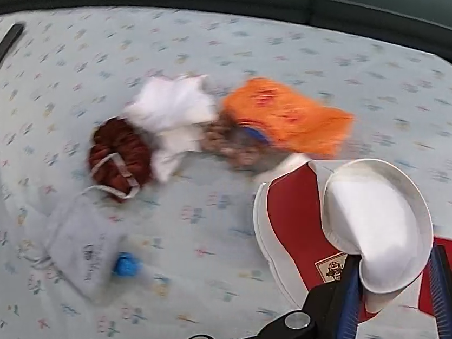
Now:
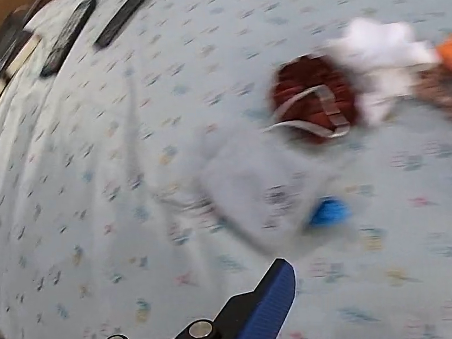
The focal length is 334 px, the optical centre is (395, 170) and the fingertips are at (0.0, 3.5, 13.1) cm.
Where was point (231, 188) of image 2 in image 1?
[62, 245]
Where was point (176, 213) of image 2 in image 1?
[31, 267]
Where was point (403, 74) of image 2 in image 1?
[189, 130]
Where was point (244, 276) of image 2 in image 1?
[79, 320]
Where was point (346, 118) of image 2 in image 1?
[137, 180]
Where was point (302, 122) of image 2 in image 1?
[104, 185]
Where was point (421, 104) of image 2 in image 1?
[209, 155]
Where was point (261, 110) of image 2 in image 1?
[83, 171]
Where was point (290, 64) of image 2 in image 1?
[102, 127]
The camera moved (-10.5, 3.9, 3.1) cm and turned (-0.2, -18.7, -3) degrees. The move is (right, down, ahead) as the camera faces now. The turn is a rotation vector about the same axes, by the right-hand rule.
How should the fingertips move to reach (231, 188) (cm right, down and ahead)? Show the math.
Same point in image 1: (62, 245)
Lens distortion: too large to triangulate
Depth ≈ 23.6 cm
Right of the camera ≈ -12.7 cm
Down from the camera ≈ 1.4 cm
From the fingertips = (right, down, depth) − fingertips = (-12.7, 1.4, 23.6) − (0.0, 3.5, 13.1) = (-12.7, -2.1, 10.5) cm
Is that point where the fingertips would close? no
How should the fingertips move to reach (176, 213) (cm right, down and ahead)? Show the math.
Same point in image 1: (31, 267)
Lens distortion: too large to triangulate
Depth ≈ 22.6 cm
Right of the camera ≈ -17.7 cm
Down from the camera ≈ 3.5 cm
From the fingertips = (right, down, depth) − fingertips = (-17.7, 3.5, 22.6) − (0.0, 3.5, 13.1) = (-17.7, 0.0, 9.5) cm
Is that point where the fingertips would close? no
